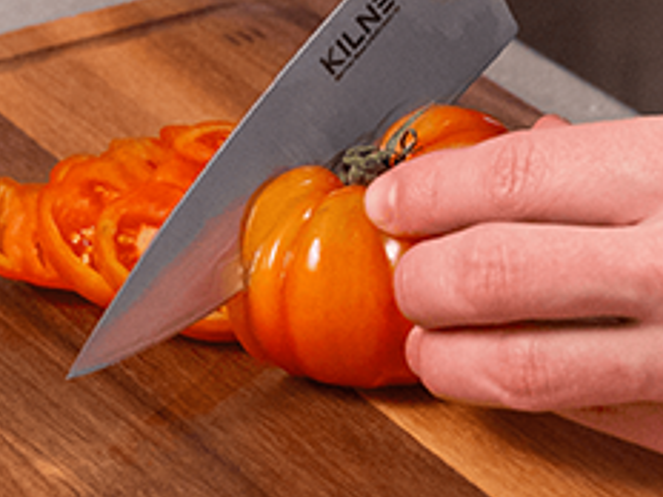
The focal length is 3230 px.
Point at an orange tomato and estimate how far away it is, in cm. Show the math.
Position in the image: (335, 261)
Edge pixels: (284, 369), (430, 107)
Size in pixels = √((430 - 284)² + (369 - 107)²) = 300 px
True size ≈ 8.5 cm
Distance = focal length · true size / size in pixels = 3230 · 8.5 / 300 = 91.5 cm
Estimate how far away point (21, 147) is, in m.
1.047
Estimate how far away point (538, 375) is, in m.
0.884
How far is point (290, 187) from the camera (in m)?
0.916
